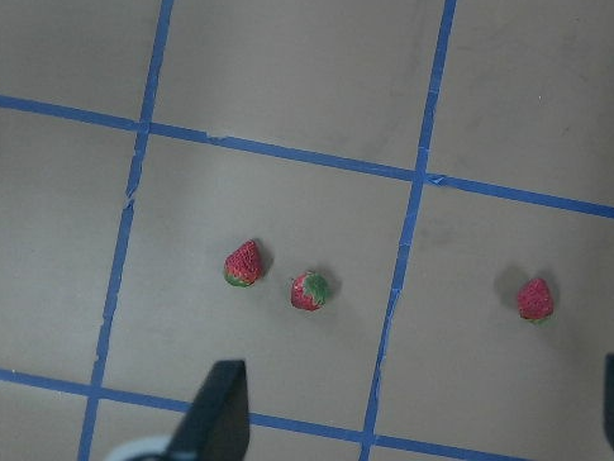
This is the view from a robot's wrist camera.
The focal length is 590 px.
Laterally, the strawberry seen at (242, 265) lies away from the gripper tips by 0.131m left.
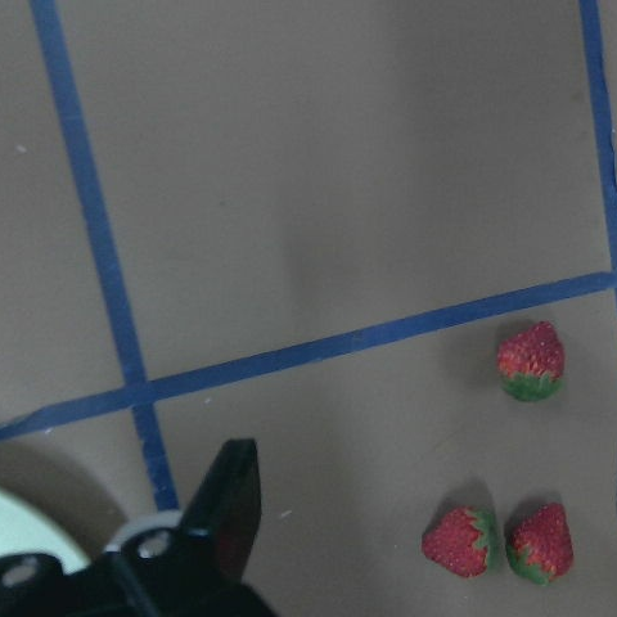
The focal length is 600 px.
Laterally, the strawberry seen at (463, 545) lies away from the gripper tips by 0.018m right.
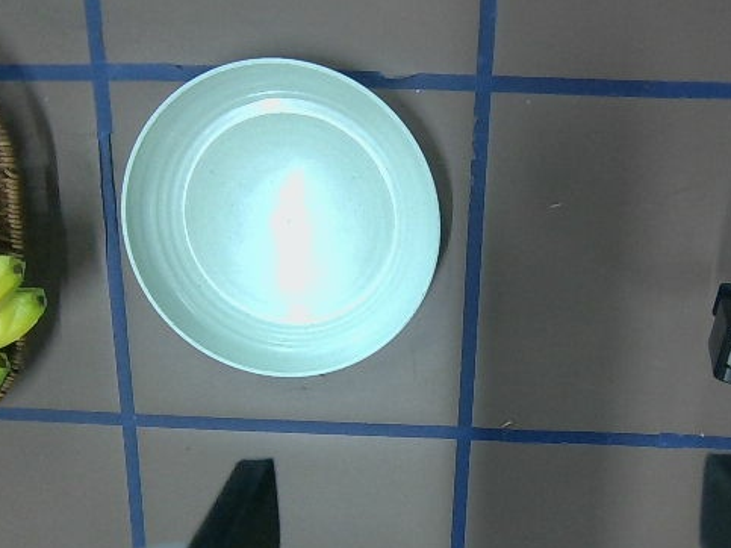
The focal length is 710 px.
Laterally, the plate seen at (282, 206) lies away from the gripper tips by 0.117m left.
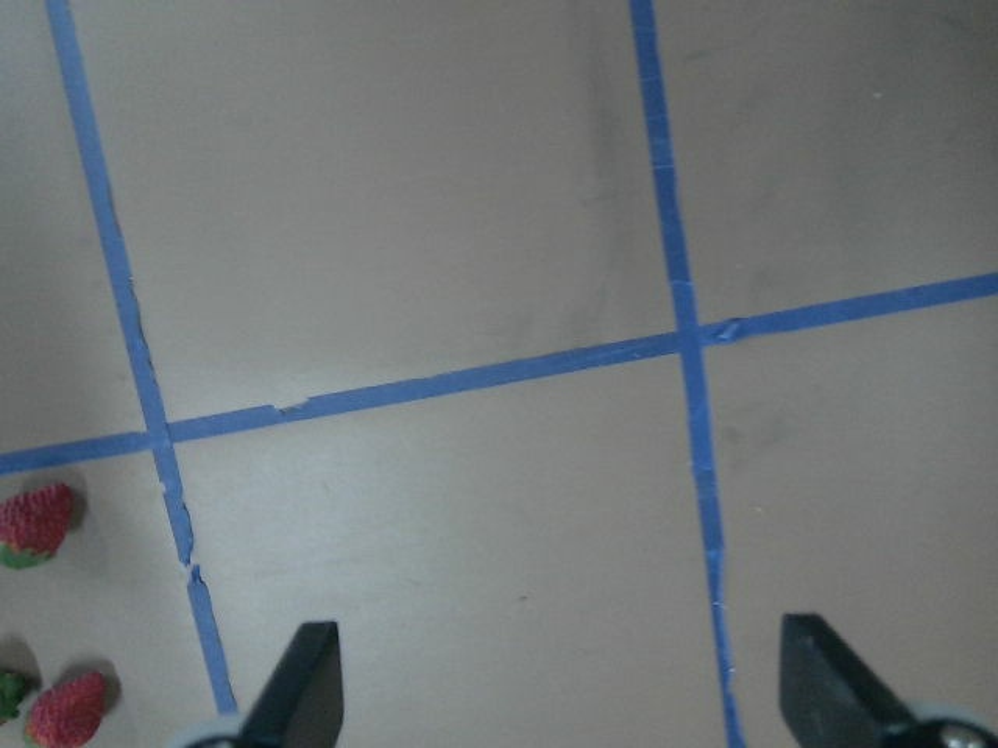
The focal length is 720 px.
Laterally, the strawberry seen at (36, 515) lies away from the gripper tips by 0.216m left.
